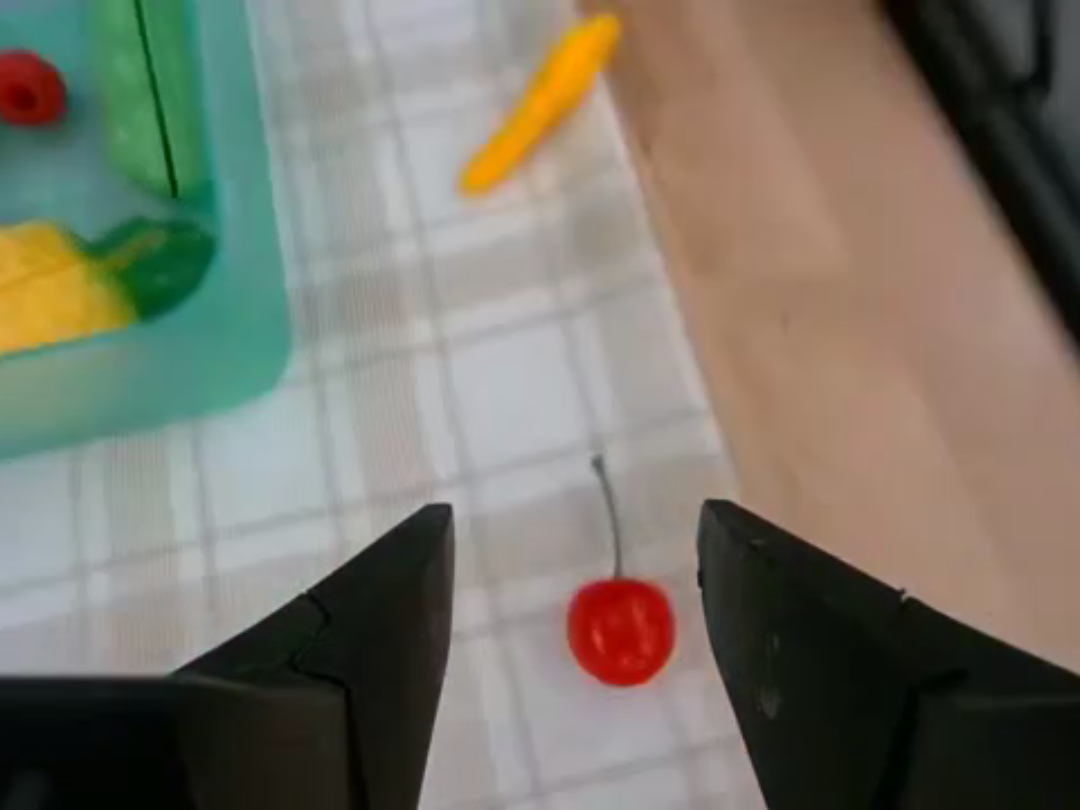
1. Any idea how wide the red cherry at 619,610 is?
~0.9 inches
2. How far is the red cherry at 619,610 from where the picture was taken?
~6.7 inches
